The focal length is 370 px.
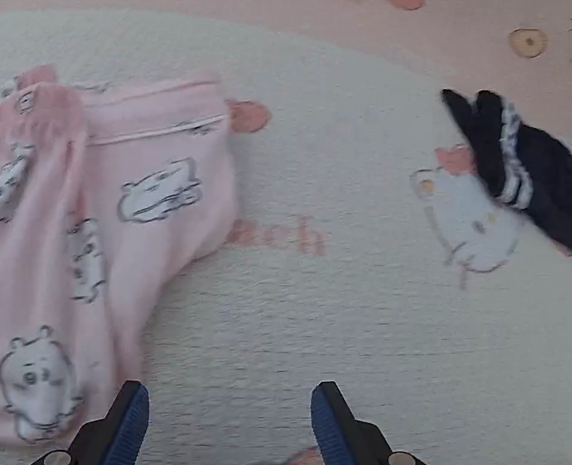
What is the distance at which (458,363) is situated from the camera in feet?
0.725

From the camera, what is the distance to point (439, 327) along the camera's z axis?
227mm

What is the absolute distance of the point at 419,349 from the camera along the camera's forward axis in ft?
0.702

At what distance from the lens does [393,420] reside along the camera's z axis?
7.31 inches

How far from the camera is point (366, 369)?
196 millimetres

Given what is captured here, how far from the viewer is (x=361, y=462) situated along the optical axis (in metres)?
0.072

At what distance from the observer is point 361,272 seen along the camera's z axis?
8.82 inches

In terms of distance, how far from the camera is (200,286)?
0.612 ft
